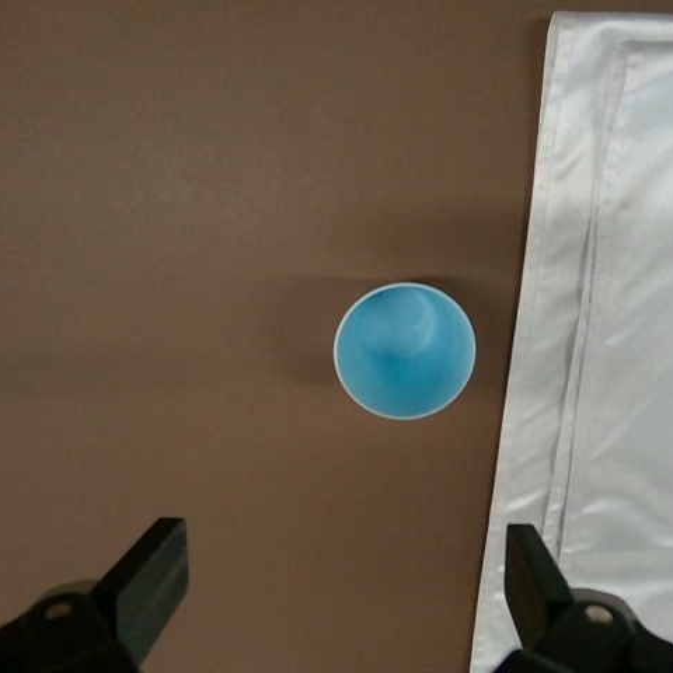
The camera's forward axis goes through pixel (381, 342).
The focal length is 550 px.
Query: In the camera frame (x right, y up, z backward), what are the coordinates of the blue cup if the origin is placed at the point where the gripper's fingertips meet? Use inches.
Result: (1.0, 2.4, -8.4)
